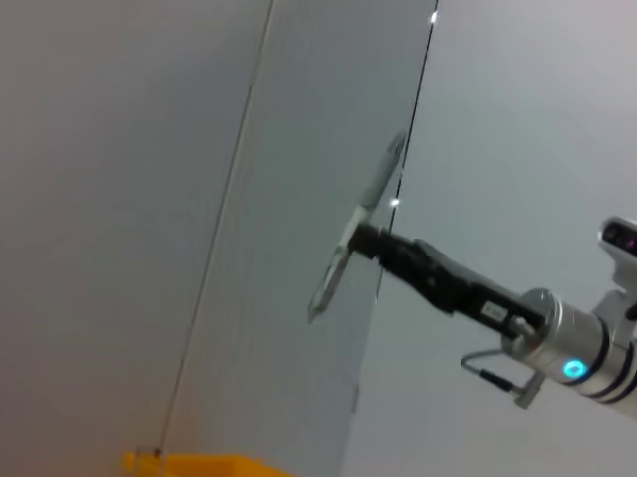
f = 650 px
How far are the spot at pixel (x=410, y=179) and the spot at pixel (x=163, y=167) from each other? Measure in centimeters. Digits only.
52.0
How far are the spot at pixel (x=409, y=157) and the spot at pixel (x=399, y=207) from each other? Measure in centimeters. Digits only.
8.3
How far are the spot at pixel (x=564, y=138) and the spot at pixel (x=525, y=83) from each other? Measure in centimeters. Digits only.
10.7
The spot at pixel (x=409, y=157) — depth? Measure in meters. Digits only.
1.024
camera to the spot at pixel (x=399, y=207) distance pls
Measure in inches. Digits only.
39.7
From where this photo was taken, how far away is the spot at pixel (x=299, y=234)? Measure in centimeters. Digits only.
78.0
